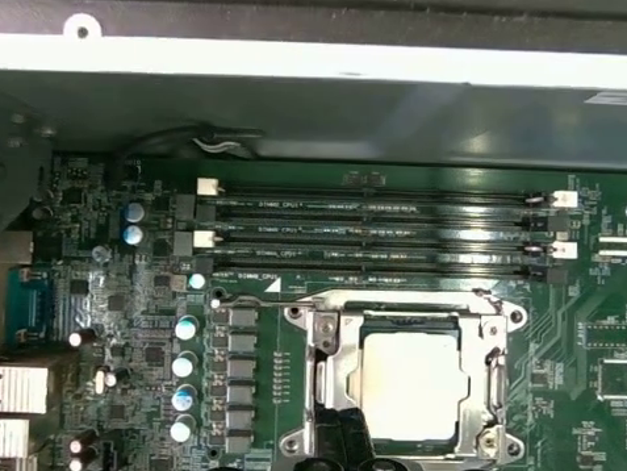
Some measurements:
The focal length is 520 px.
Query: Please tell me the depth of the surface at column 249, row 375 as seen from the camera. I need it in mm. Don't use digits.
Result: Two hundred thirteen millimetres.
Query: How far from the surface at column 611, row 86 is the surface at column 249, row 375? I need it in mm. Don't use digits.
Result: One hundred seventy-three millimetres.
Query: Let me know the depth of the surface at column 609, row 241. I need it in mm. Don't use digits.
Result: Two hundred twenty-seven millimetres.
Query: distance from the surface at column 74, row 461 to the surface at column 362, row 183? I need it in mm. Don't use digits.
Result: One hundred sixty millimetres.
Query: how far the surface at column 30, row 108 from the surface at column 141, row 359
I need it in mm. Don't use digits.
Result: One hundred thirteen millimetres.
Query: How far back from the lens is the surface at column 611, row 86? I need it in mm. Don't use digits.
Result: Seventy-four millimetres.
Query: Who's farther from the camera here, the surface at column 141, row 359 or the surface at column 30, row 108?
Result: The surface at column 141, row 359.
